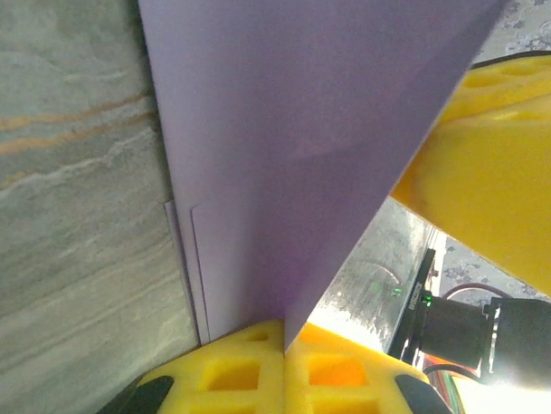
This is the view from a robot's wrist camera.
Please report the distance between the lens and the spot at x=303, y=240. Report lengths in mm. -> about 77 millimeters
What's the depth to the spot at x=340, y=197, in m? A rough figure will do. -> about 0.07 meters
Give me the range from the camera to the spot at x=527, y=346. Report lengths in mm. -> about 306 millimeters
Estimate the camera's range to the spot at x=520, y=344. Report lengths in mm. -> about 309 millimeters
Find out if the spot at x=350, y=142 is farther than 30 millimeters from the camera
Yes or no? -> yes
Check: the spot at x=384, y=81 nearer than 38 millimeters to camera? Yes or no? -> no
